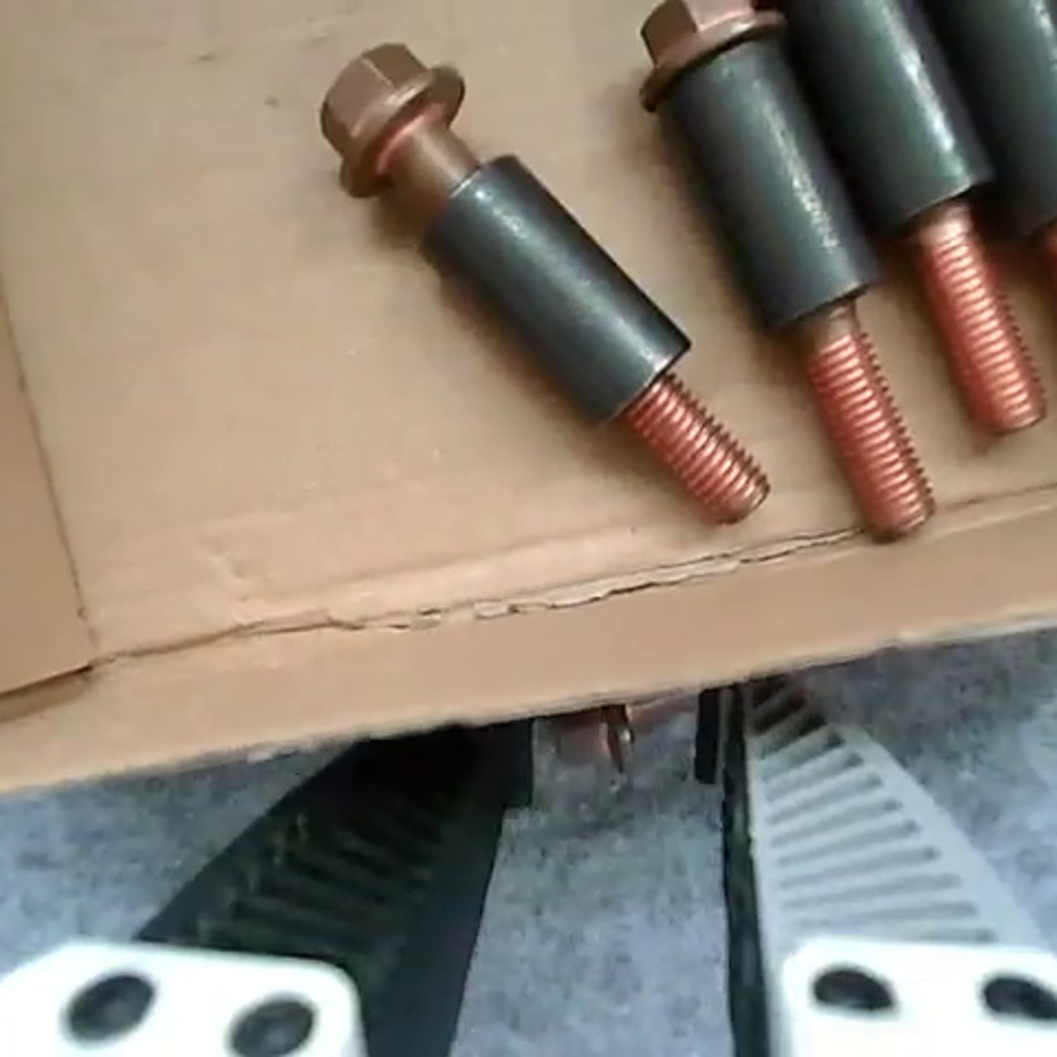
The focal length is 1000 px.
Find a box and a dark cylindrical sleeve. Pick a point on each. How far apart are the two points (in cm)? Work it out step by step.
Box: at (304, 516), depth ~ 12.8 cm
Dark cylindrical sleeve: at (505, 236), depth ~ 11.4 cm
Offset across the image ~ 4.1 cm
Depth offset = 12.8 - 11.4 = 1.4 cm
Total distance = sqrt(offset across the image**2 + depth offset**2) = sqrt(4.1**2 + 1.4**2) = 4.3 cm
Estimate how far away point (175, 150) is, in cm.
12.4
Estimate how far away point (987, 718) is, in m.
0.130
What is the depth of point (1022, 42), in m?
0.111
